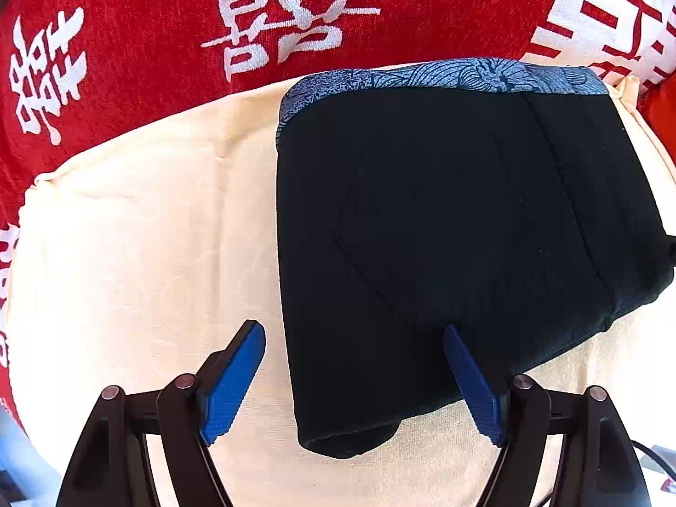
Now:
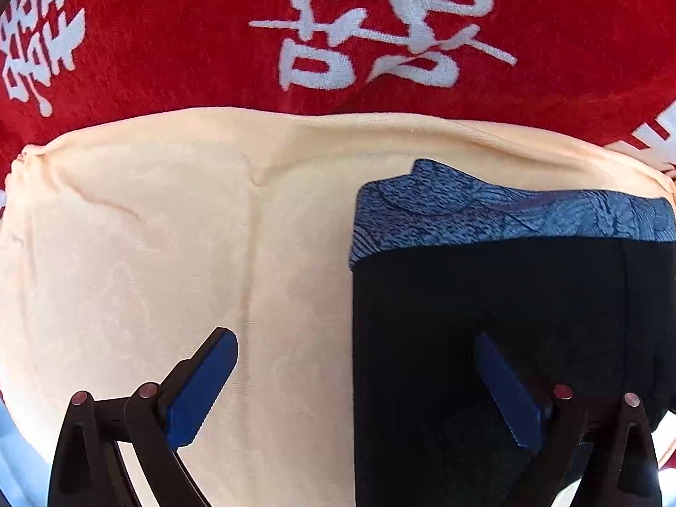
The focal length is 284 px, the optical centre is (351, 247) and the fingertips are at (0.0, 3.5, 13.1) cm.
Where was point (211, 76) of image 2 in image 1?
[180, 88]
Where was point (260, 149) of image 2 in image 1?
[219, 129]
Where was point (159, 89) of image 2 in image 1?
[144, 105]
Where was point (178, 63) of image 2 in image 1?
[156, 83]
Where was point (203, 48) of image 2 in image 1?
[172, 69]
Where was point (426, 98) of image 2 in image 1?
[326, 59]
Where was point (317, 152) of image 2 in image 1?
[260, 122]
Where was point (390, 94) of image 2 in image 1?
[300, 63]
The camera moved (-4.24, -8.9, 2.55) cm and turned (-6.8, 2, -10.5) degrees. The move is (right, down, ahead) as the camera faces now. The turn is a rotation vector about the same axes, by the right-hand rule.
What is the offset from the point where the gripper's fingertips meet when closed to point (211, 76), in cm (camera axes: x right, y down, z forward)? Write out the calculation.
Same point in image 1: (180, 88)
Lens distortion: too large to triangulate
Depth by eye: about 16.1 cm
Right of the camera: about -10.2 cm
Down from the camera: about -12.5 cm
From the fingertips = (right, down, depth) - fingertips = (-10.2, -12.5, 16.1) - (0.0, 3.5, 13.1) = (-10.2, -16.0, 3.0) cm
Between the fingers? no
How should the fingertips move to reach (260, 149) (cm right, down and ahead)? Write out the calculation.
Same point in image 1: (219, 129)
Lens distortion: too large to triangulate
Depth by eye: about 18.5 cm
Right of the camera: about -6.5 cm
Down from the camera: about -6.9 cm
From the fingertips = (right, down, depth) - fingertips = (-6.5, -6.9, 18.5) - (0.0, 3.5, 13.1) = (-6.5, -10.4, 5.4) cm
Between the fingers? no
